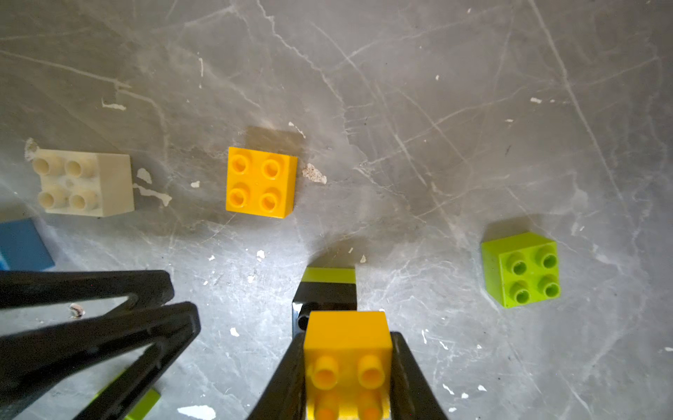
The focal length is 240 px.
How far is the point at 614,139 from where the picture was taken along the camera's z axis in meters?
0.139

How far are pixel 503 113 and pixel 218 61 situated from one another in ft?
0.541

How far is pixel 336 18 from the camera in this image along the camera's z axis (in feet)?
0.424

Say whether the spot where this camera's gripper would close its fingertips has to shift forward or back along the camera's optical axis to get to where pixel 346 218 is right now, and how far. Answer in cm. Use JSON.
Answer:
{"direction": "forward", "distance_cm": 5.2}

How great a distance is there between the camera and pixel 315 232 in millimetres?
149

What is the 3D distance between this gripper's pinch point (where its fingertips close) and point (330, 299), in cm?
2.3

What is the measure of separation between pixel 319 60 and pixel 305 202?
76 millimetres

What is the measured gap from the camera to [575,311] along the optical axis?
0.157 m

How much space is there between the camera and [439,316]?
158 mm

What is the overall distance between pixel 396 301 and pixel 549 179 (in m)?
0.117

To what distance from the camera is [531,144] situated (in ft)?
0.458

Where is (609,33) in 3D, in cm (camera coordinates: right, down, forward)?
(14.6, -9.2, 13.0)

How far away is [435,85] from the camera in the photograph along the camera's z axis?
135 millimetres

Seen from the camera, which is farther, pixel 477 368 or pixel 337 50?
pixel 477 368

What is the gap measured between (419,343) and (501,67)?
166 millimetres

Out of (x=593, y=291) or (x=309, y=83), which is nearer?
(x=309, y=83)

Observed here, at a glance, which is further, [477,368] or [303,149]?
[477,368]

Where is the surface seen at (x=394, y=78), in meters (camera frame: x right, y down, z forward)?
(0.028, -0.070, 0.134)

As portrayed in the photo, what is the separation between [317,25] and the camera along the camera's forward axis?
0.130m

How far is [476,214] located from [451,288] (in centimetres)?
4.8

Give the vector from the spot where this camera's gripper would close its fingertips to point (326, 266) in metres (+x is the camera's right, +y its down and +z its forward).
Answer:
(-0.012, -0.017, 0.057)

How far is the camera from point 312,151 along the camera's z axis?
0.141 m

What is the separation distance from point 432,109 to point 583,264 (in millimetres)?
136

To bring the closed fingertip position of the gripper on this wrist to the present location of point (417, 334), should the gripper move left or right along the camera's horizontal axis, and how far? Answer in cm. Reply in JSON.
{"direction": "right", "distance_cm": 4.8}

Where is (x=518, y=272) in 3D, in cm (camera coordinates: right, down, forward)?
(9.6, 3.2, 13.1)
